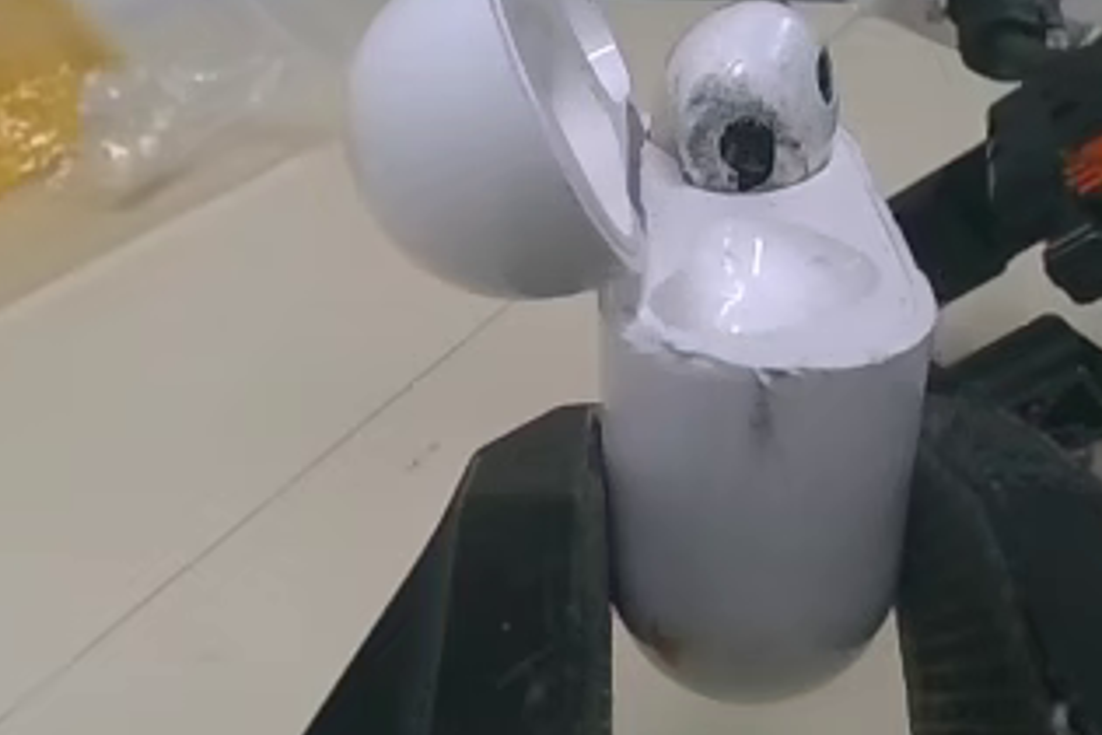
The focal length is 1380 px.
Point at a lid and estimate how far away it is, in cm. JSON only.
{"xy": [491, 117], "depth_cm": 7.9}
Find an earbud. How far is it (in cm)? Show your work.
Location: (750, 113)
Edge pixels: (746, 1), (746, 190)
Size in pixels = 190 - 1 = 189 px
True size ~ 1.2 cm
Distance from the camera = focal length * true size / size in pixels = 1380 * 1.2 / 189 = 8.8 cm
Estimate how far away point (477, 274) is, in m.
0.09
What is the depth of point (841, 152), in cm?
9.1
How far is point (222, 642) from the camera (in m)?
0.28
